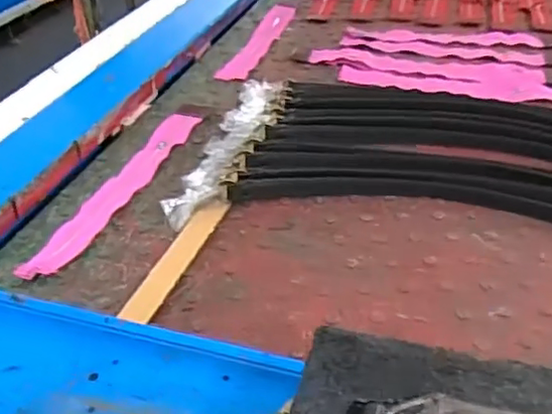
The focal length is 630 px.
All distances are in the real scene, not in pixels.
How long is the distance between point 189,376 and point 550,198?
0.377 metres

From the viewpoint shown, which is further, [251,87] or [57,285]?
[251,87]

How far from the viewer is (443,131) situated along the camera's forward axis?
64.4cm

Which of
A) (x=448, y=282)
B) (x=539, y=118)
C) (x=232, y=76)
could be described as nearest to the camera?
(x=448, y=282)

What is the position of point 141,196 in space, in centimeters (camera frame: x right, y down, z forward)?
(-12.1, -0.9, 57.1)

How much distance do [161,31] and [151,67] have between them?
12.5 centimetres

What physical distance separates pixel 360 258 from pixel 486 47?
0.477 meters

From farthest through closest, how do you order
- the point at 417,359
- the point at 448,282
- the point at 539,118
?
the point at 539,118
the point at 448,282
the point at 417,359

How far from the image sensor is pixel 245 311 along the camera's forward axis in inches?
17.95

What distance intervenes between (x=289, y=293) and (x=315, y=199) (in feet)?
0.399

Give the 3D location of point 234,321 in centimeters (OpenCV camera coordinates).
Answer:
(-2.9, 8.1, 44.7)

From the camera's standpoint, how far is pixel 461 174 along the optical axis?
60.6 centimetres

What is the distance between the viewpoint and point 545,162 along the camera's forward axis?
60.5 centimetres

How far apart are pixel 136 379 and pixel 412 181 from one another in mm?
329

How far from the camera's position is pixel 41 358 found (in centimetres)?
39.7

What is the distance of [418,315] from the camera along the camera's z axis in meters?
0.446

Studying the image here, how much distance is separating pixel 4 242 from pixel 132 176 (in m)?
0.130

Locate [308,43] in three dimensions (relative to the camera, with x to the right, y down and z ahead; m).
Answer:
(0.047, -0.231, 0.885)

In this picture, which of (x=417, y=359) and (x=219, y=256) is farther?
(x=219, y=256)

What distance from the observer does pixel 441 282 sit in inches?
18.61

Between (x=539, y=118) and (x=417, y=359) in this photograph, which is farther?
(x=539, y=118)

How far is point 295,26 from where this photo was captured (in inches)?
36.41

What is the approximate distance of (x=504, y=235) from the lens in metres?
0.516
